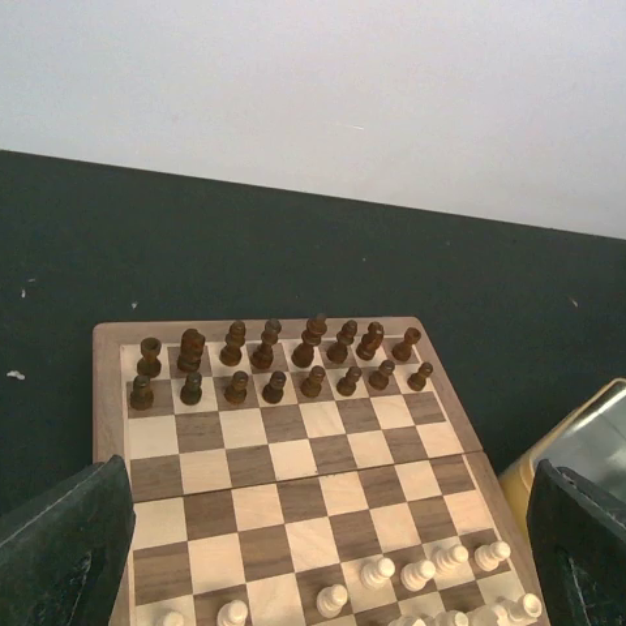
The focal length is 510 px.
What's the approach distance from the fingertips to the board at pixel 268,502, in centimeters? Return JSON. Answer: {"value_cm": 17.6}
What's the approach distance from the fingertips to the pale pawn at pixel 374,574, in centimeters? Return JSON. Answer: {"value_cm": 14.0}
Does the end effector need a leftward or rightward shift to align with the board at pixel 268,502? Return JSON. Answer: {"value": "left"}
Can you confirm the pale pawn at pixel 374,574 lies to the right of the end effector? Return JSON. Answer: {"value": true}
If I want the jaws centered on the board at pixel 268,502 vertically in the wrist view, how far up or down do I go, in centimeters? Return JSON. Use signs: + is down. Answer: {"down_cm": 18.3}
